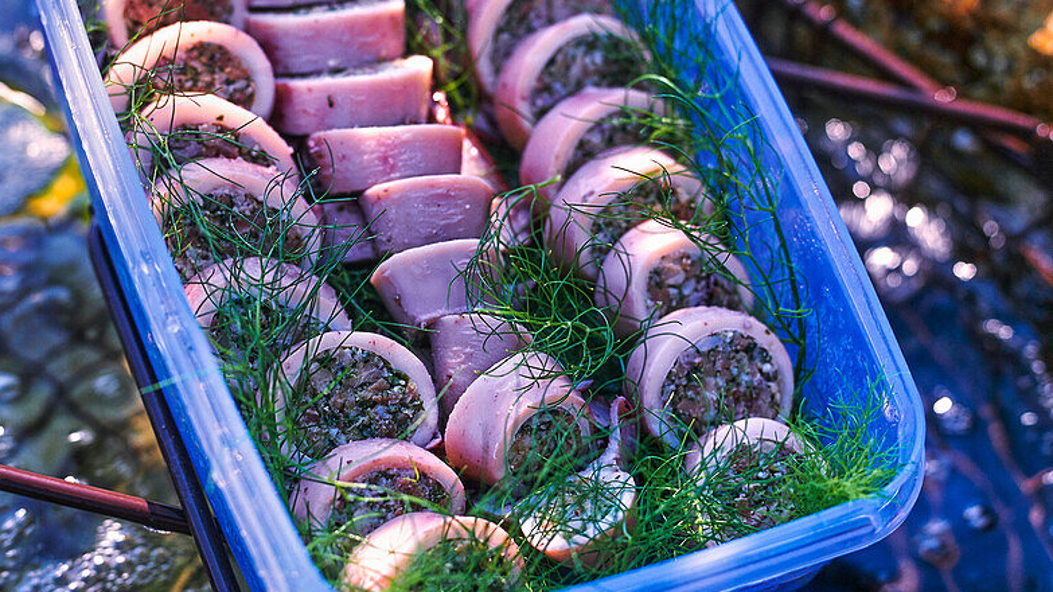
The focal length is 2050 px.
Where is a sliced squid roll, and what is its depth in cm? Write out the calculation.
Location: (417, 542)
Opposite edges: (348, 560), (507, 534)
Span in the image = sqrt((507 - 348)**2 + (560 - 534)**2) = 161 px
Physical span ~ 3.9 cm
Distance = focal length * physical span / span in the image = 2050 * 3.9 / 161 = 49.7 cm
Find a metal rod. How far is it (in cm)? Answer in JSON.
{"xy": [226, 580], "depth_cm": 51.7}
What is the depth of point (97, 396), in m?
0.60
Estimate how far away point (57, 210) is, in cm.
64.4
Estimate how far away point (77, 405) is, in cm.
60.2
